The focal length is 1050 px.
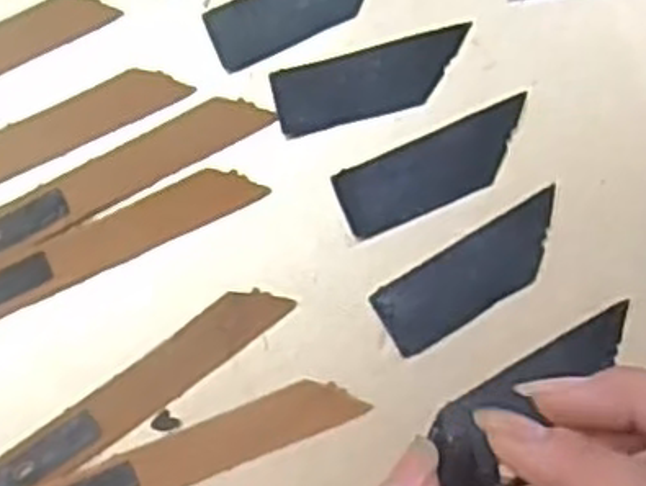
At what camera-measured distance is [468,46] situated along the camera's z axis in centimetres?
34.2

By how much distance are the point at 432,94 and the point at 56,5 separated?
0.426 ft

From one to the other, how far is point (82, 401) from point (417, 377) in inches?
4.19

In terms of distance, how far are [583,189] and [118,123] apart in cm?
15.2

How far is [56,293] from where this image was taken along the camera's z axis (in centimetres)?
33.4

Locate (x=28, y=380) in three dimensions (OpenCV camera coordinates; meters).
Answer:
(-0.094, 0.044, 0.333)

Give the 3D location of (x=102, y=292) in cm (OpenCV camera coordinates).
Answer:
(-7.1, 1.6, 33.5)

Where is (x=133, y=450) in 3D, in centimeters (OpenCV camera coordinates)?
(-6.0, 6.5, 33.0)

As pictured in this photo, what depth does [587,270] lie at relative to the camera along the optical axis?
1.094ft

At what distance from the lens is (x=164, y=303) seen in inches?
13.16

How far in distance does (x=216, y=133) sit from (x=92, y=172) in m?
0.04

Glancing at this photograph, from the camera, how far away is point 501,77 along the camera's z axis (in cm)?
34.0

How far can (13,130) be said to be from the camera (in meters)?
0.34

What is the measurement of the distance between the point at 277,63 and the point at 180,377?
10.6 cm

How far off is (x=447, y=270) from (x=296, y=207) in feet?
0.17

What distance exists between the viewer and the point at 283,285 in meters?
0.33

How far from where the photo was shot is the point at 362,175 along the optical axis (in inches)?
13.31

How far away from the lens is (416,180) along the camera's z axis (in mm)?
338
